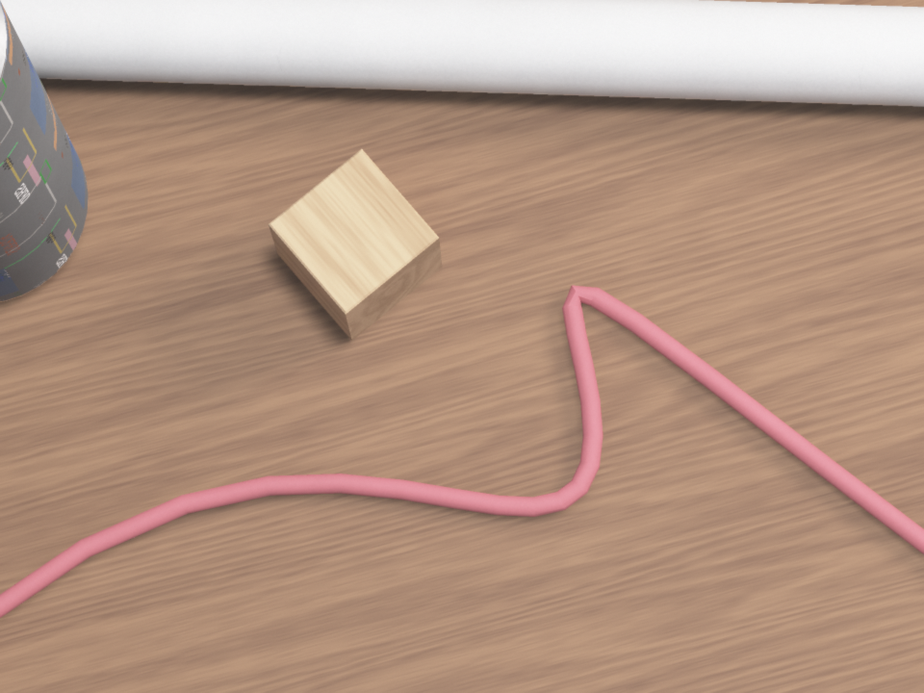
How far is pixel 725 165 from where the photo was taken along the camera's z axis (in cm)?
78.5

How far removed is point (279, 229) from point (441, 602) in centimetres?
10.0

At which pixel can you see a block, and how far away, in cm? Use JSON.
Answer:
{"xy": [356, 244], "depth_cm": 75.2}

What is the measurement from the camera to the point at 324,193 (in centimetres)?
75.5

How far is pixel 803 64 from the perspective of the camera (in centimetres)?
76.6

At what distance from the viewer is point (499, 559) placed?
0.764 m

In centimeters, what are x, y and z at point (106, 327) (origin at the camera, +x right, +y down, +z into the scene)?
(-8.9, -0.5, 77.9)

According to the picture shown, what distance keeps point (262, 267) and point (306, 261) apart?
0.033 meters

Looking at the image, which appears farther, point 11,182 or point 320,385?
point 320,385

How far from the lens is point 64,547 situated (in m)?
0.767

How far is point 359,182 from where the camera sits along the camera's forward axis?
0.755 metres

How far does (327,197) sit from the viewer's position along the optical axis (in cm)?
75.4

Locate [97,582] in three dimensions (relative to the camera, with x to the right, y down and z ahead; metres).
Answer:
(-0.090, 0.058, 0.765)

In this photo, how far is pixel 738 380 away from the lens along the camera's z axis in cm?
77.3

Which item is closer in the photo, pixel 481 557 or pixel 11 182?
pixel 11 182

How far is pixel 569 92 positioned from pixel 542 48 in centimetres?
1.5

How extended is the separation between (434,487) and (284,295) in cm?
6.3
